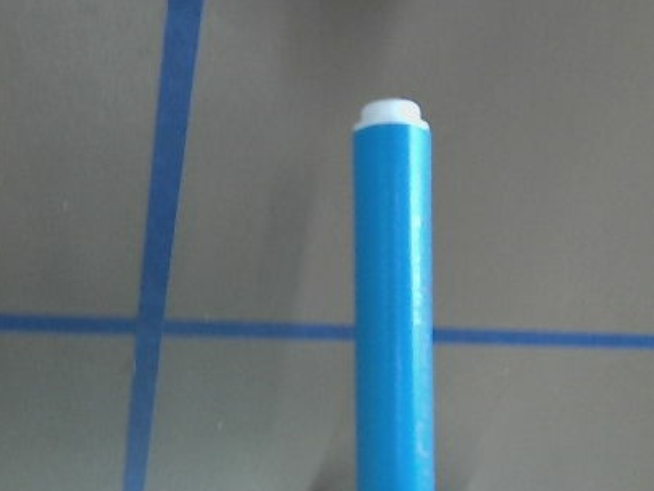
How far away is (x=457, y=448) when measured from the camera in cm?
40.3

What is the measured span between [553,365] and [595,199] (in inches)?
4.20

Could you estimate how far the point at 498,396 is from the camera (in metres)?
0.376

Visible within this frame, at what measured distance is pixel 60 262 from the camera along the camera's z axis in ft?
0.886

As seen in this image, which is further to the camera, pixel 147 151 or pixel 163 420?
pixel 163 420

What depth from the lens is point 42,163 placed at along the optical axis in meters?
0.242

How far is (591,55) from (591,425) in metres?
0.237

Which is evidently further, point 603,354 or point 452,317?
point 603,354

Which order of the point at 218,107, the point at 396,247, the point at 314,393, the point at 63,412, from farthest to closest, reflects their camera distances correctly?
the point at 314,393 → the point at 63,412 → the point at 218,107 → the point at 396,247

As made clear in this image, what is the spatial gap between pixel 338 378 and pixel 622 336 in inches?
5.50

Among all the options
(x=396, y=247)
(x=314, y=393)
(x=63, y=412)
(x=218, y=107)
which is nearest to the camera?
(x=396, y=247)

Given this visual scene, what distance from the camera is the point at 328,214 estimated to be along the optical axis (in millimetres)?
276

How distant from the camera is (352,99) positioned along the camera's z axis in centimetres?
24.5

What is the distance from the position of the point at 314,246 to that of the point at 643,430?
10.07 inches

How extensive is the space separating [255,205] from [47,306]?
90mm

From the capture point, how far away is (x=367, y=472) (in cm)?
14.1

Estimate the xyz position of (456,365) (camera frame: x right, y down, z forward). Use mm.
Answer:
(61, 57, 353)

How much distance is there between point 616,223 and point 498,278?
52 millimetres

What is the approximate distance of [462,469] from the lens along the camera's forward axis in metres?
0.420

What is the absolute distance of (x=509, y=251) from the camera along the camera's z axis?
30.6 cm

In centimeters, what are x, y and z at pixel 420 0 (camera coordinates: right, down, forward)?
(2.8, -7.4, 22.7)

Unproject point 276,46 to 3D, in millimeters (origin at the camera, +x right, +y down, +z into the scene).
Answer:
(-15, -61, 228)

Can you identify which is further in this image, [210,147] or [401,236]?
[210,147]
